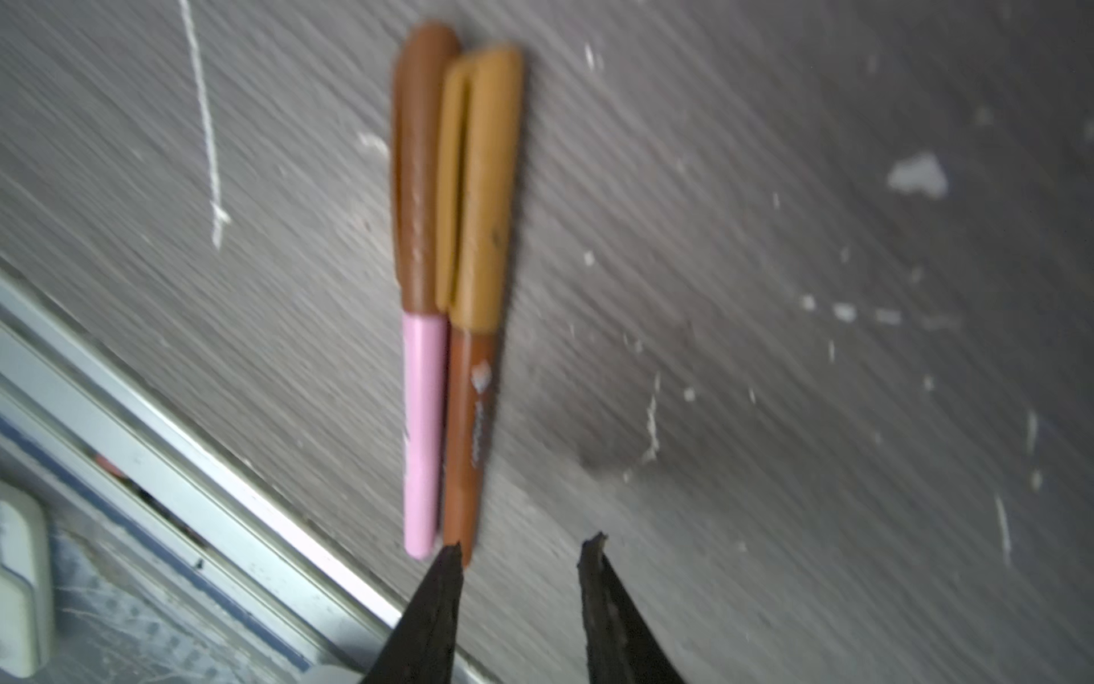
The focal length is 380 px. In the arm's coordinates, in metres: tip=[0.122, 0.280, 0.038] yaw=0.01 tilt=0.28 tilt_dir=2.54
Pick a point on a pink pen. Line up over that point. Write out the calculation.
Pink pen: pixel (431, 48)
Where the gripper would land: (541, 489)
Gap right in the image ~ -0.022 m
Gap up in the image ~ 0.108 m
Image right, in the arm's axes = (cos(yaw), sin(yaw)) = (cos(0.01), sin(0.01)) = (1.000, 0.010)
Image up, in the arm's axes = (-sin(yaw), cos(yaw)) = (-0.010, 1.000)
Move = gap right * image right + gap up * image up = -0.022 * (1.000, 0.010) + 0.108 * (-0.010, 1.000) = (-0.023, 0.108) m
Target = tip + move = (0.122, 0.280) + (-0.023, 0.108) = (0.099, 0.388) m
Length of the move = sqrt((-0.023)**2 + 0.108**2) = 0.110 m
Lined up already (within 0.02 m)? 0.110 >= 0.02, so no
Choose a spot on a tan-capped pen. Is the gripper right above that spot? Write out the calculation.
Tan-capped pen: pixel (484, 81)
Where the gripper would land: (541, 489)
Gap right in the image ~ -0.011 m
Gap up in the image ~ 0.101 m
Image right, in the arm's axes = (cos(yaw), sin(yaw)) = (cos(0.01), sin(0.01)) = (1.000, 0.010)
Image up, in the arm's axes = (-sin(yaw), cos(yaw)) = (-0.010, 1.000)
Move = gap right * image right + gap up * image up = -0.011 * (1.000, 0.010) + 0.101 * (-0.010, 1.000) = (-0.012, 0.101) m
Target = tip + move = (0.122, 0.280) + (-0.012, 0.101) = (0.110, 0.381) m
Length of the move = sqrt((-0.012)**2 + 0.101**2) = 0.102 m
Lined up (within 0.02 m)? 0.102 >= 0.02, so no
